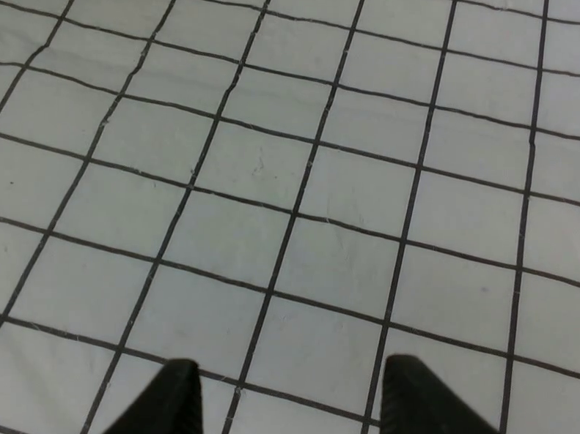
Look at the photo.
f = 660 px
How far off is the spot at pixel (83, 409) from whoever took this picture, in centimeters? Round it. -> 24 cm
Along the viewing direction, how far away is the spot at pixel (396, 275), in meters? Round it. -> 0.28 m
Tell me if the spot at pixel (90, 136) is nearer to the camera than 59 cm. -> yes
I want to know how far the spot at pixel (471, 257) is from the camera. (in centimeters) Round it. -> 29 cm
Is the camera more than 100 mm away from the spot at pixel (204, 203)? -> yes
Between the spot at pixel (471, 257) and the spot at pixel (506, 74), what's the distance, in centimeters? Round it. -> 11 cm
